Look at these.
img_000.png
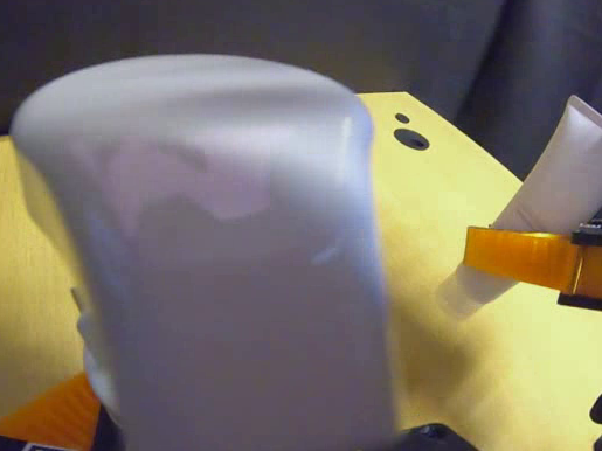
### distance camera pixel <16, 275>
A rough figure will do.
~23 centimeters

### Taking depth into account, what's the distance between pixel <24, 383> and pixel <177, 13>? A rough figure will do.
~38 centimeters

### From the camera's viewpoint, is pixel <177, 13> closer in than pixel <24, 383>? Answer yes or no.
no

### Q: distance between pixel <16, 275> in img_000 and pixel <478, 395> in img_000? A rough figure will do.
~40 centimeters

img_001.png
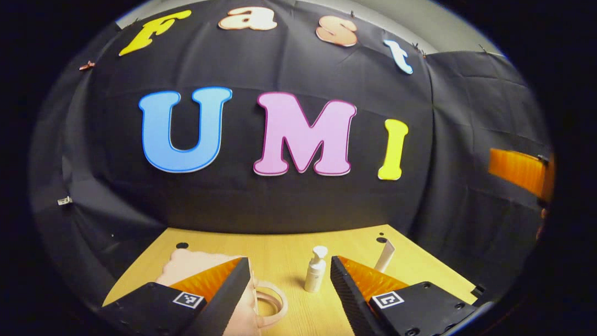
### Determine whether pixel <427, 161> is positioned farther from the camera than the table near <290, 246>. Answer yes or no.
yes

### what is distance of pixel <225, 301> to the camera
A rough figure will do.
~7 centimeters

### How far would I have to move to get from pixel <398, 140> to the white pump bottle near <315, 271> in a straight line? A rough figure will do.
~68 centimeters

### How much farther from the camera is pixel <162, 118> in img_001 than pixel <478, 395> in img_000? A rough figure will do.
18 centimeters

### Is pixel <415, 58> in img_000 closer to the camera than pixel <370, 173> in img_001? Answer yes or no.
yes

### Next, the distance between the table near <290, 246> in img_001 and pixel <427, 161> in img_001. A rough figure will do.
~83 centimeters

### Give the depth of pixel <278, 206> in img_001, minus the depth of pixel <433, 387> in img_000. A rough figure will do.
39 centimeters

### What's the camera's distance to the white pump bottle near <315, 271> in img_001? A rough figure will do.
~36 centimeters

